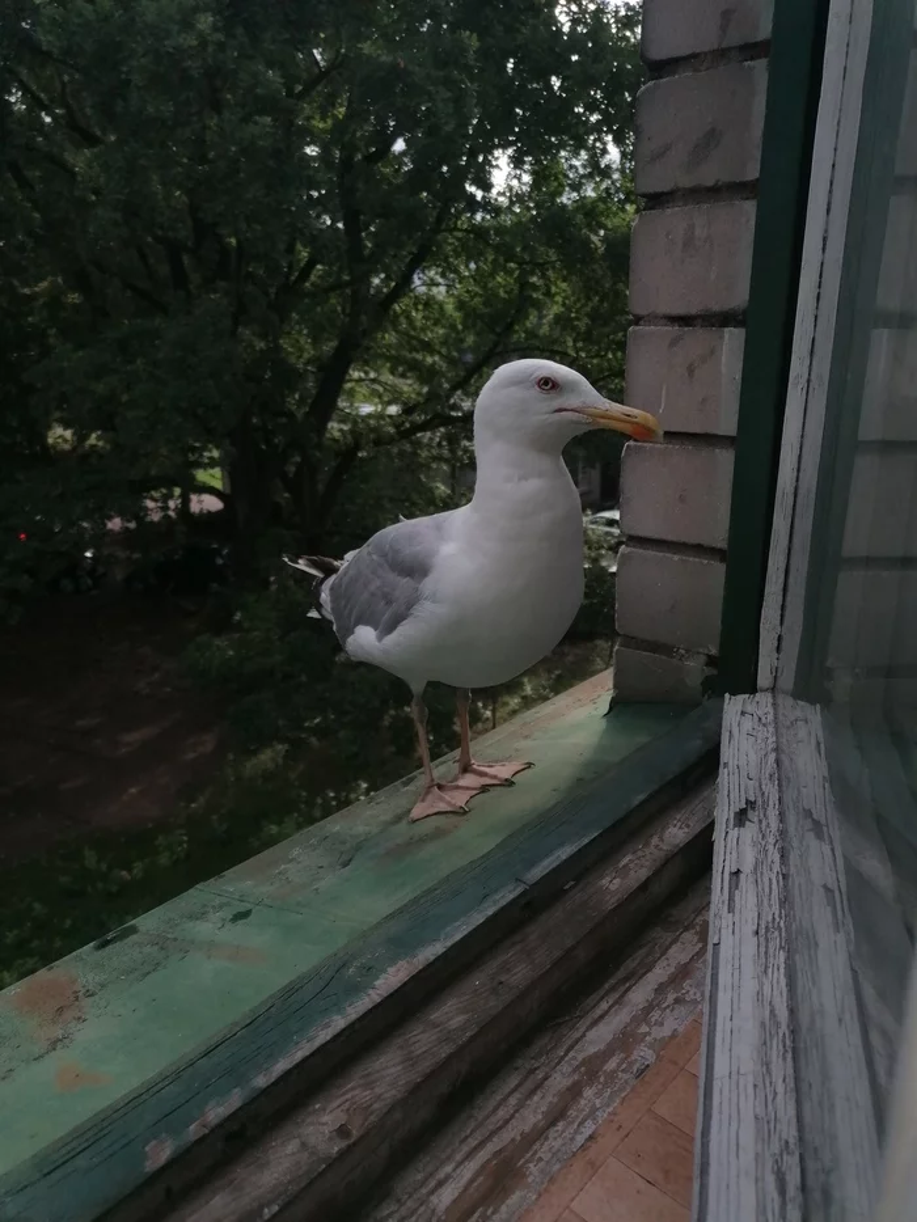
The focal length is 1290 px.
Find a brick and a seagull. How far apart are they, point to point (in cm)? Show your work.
Brick: pixel (700, 129), depth ≈ 116.2 cm
Seagull: pixel (477, 565), depth ≈ 105.8 cm
Offset across the image ≈ 44.4 cm
Depth offset = 116.2 − 105.8 = 10.4 cm
Straight-line distance = √(offset across the image² + depth offset²) = √(44.4² + 10.4²) = 45.6 cm
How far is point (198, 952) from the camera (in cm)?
96.4
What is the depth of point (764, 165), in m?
1.11
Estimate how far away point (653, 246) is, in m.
1.22
